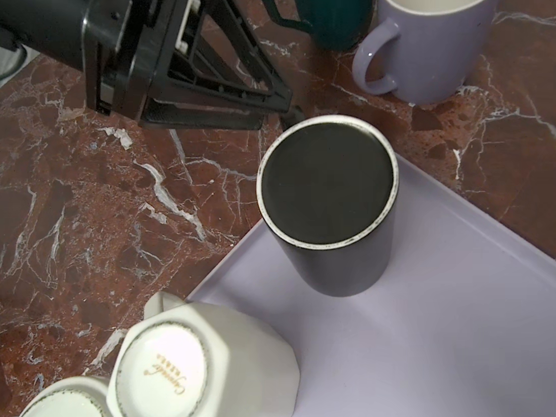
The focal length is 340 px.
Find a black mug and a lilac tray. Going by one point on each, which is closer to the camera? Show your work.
Black mug: at (329, 165), depth: about 19.3 cm
Lilac tray: at (524, 382), depth: about 22.0 cm
Depths: 19.3 < 22.0
Closer to the camera: black mug
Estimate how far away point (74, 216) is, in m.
0.348
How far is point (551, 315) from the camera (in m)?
0.229
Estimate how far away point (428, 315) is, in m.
0.245
